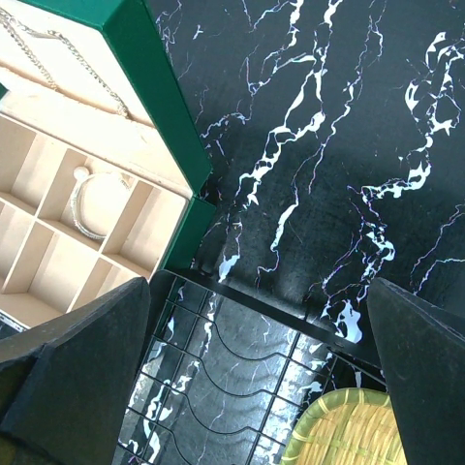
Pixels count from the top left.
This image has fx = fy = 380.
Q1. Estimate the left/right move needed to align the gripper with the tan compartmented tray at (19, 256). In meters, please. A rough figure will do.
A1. Roughly 0.24 meters to the left for the tan compartmented tray at (19, 256).

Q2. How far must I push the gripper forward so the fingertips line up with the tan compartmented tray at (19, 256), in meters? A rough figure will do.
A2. It's 0.14 meters.

